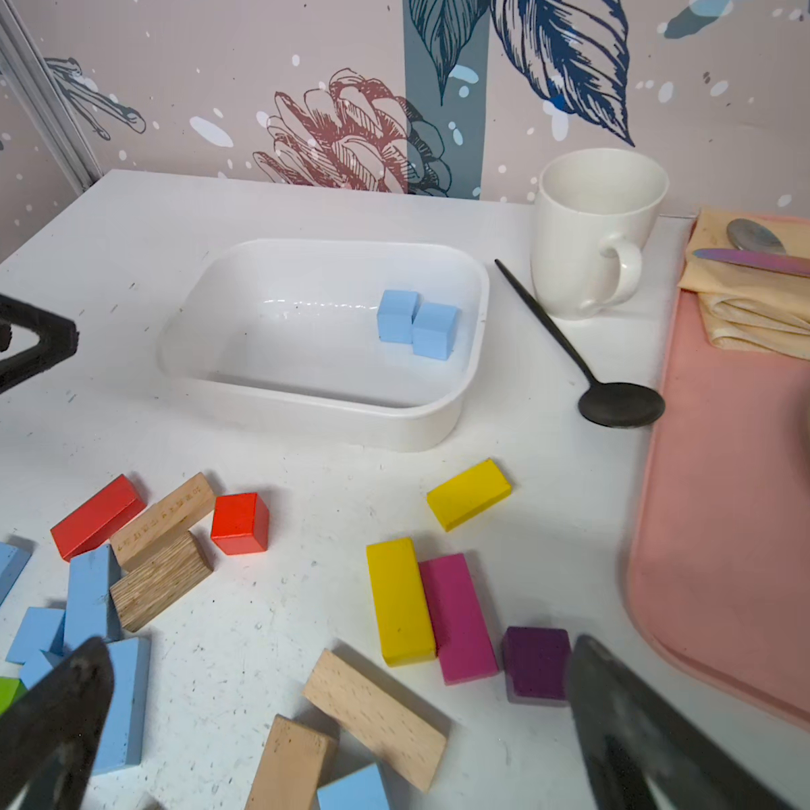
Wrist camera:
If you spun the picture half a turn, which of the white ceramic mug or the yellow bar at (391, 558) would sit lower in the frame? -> The white ceramic mug.
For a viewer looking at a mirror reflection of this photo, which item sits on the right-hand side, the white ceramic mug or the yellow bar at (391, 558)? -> The yellow bar.
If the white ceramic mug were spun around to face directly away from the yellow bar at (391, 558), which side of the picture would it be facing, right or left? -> Right.
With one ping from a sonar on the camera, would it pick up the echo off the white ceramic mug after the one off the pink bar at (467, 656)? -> Yes.
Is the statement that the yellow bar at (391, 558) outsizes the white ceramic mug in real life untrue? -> Yes.
